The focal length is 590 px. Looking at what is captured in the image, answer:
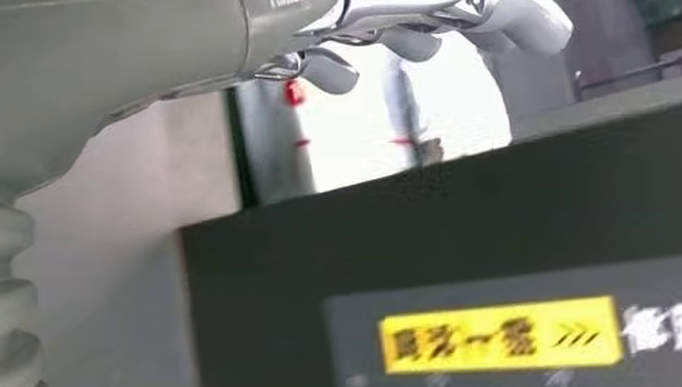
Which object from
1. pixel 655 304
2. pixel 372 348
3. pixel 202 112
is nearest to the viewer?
pixel 655 304

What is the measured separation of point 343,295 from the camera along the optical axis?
0.830ft

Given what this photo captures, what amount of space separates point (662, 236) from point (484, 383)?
0.08m

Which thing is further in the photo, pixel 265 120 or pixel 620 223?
pixel 265 120

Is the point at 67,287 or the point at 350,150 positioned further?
the point at 350,150

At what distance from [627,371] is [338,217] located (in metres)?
0.13

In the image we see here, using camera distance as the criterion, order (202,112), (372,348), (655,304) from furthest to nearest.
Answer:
(202,112), (372,348), (655,304)

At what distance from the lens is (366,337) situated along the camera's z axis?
0.25 meters

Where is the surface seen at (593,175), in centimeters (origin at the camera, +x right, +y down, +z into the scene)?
(8.5, -0.6, 18.8)

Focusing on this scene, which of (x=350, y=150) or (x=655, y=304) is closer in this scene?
(x=655, y=304)

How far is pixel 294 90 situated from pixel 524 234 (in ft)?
0.75

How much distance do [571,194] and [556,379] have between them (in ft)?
0.21

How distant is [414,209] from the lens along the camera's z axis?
23.1cm

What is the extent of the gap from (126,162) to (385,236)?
142mm

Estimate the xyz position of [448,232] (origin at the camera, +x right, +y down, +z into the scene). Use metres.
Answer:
(0.042, 0.015, 0.222)

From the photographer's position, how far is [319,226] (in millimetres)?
261

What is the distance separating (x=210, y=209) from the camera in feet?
1.12

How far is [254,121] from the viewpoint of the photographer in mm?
408

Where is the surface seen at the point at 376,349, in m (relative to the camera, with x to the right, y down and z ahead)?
(0.015, 0.064, 0.244)

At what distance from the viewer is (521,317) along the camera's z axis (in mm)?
205

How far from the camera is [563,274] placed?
19.5 cm

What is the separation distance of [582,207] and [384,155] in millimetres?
252

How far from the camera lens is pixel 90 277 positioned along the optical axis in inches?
10.89
